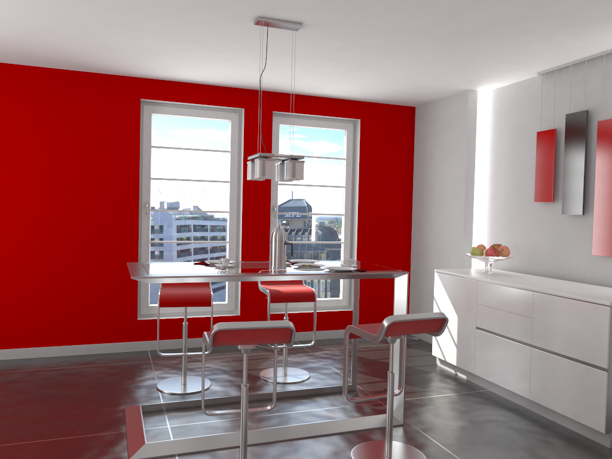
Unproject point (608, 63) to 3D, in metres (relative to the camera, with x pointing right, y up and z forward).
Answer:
(2.25, 1.23, 3.93)

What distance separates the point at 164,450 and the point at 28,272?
8.53ft

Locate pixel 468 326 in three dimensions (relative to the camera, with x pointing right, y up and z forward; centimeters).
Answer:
(134, -80, 435)

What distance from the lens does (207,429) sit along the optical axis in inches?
130

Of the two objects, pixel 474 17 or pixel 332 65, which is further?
pixel 332 65

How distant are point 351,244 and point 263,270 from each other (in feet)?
9.16

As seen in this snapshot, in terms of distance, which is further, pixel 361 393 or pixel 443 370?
pixel 443 370

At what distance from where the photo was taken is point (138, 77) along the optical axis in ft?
16.4

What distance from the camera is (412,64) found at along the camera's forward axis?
4.34 m

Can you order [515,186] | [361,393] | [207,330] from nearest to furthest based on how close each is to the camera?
[361,393] → [515,186] → [207,330]

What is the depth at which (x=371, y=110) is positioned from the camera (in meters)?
5.85

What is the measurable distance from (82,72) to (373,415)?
387cm

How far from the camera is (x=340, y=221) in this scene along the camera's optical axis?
19.4 feet

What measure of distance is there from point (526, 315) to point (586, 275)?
737 mm

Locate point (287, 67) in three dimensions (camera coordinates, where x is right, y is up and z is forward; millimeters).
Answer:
(-155, 1383, 4517)

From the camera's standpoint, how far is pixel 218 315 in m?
5.36

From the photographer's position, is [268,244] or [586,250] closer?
[586,250]

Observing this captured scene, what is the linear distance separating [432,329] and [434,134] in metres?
3.30

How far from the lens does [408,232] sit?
239 inches

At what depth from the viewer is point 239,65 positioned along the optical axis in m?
4.50

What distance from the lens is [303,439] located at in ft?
10.5

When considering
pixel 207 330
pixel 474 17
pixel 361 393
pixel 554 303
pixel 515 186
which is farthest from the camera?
pixel 207 330

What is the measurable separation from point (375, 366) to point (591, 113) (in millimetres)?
2727
